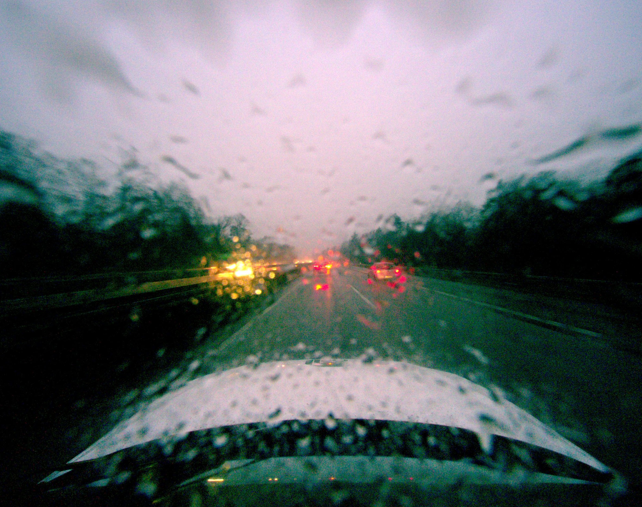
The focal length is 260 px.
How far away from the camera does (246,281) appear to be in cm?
1188

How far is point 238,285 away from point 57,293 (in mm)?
7296

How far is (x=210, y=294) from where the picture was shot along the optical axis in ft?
27.3

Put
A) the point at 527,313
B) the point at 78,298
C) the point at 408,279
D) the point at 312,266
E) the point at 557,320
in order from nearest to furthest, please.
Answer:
the point at 78,298, the point at 557,320, the point at 527,313, the point at 408,279, the point at 312,266

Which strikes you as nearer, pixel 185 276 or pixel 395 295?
pixel 185 276

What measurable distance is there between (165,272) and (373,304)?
21.0ft

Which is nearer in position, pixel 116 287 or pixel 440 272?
pixel 116 287

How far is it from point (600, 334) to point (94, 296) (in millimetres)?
9568

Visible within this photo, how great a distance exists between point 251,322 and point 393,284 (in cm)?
1118

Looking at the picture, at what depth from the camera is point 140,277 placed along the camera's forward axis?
221 inches

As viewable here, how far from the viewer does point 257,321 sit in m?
6.90

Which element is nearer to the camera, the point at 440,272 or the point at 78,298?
the point at 78,298

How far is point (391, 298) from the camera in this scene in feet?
52.5

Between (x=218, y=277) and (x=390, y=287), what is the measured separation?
1015 cm

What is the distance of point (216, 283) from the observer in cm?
1001

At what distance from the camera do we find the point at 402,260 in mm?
16231

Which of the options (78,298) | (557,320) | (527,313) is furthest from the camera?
(527,313)

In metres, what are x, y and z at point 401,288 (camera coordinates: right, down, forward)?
(4.97, 2.08, 15.92)

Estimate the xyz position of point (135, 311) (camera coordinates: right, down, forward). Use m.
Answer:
(-3.63, 1.12, 5.15)

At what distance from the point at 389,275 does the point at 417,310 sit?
8.39 m

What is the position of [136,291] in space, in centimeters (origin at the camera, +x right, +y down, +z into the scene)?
(-400, 82, 570)

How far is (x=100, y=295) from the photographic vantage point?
482 centimetres

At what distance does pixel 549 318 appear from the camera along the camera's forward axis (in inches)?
254
